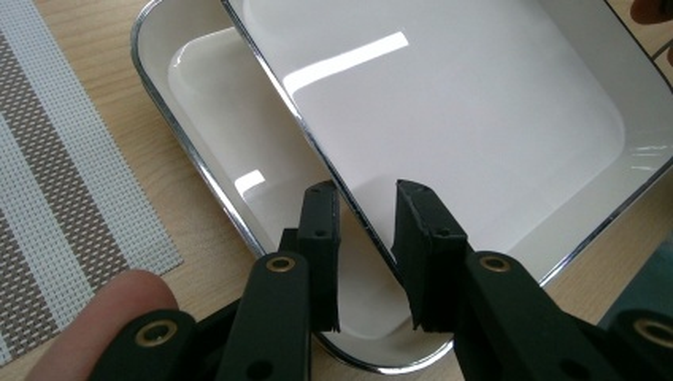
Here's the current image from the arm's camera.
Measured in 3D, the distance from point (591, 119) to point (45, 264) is 25.2 centimetres.
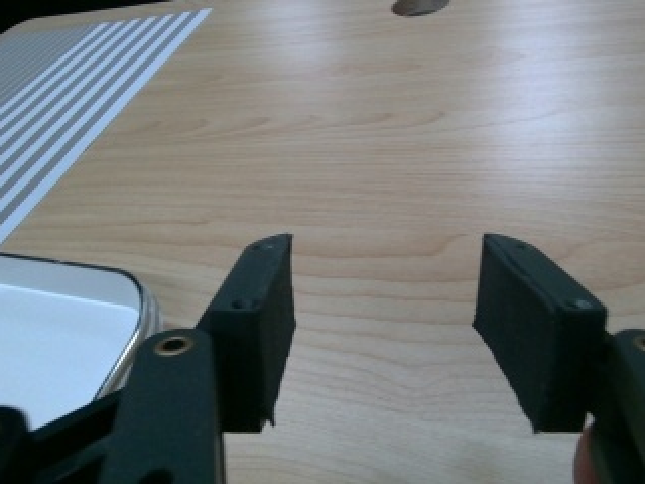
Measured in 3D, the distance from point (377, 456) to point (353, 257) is 8.7 centimetres.
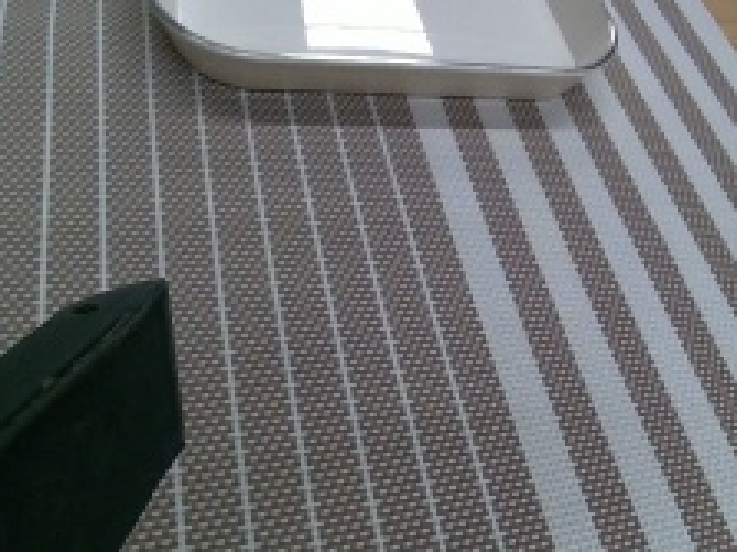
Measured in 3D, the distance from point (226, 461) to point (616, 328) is 10.5 centimetres.
